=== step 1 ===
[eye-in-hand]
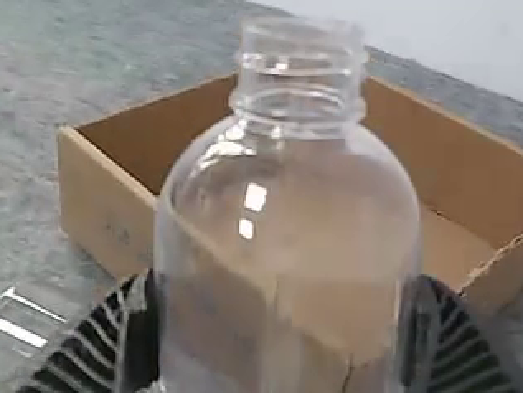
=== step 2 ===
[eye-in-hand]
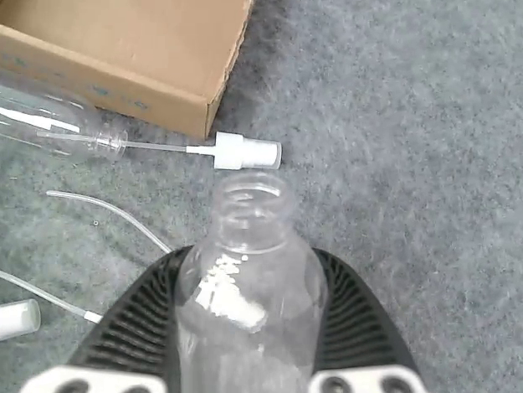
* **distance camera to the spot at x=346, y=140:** 27.1 centimeters
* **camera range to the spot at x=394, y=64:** 29.4 centimeters
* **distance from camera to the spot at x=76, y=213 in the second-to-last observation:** 32.2 centimeters
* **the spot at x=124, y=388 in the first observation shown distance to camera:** 10.4 centimeters
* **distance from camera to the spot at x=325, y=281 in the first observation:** 11.4 centimeters
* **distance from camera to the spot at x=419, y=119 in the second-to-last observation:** 36.8 centimeters
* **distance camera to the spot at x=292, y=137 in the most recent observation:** 26.5 centimeters
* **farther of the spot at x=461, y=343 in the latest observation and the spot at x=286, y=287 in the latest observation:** The spot at x=461, y=343 in the latest observation
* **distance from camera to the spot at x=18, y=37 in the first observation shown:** 49.0 centimeters
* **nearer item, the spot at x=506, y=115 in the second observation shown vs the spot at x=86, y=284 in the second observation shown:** The spot at x=86, y=284 in the second observation shown
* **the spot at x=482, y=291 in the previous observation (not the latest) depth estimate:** 28.1 centimeters
